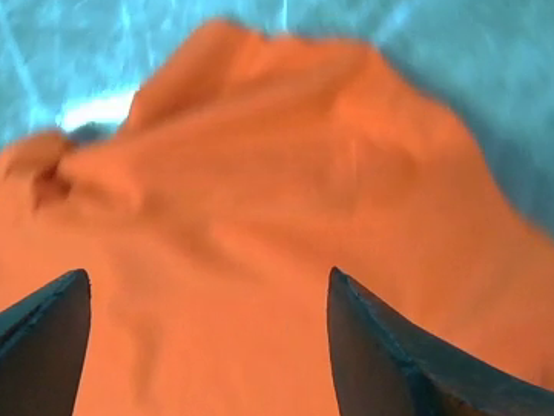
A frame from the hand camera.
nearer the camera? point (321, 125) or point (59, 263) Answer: point (321, 125)
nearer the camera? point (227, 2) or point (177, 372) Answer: point (227, 2)
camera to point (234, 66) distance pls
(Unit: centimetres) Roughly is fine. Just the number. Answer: 26
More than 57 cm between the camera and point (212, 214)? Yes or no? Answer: no
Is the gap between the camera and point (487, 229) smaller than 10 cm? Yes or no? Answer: no
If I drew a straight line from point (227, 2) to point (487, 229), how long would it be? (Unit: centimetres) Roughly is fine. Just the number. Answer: 14
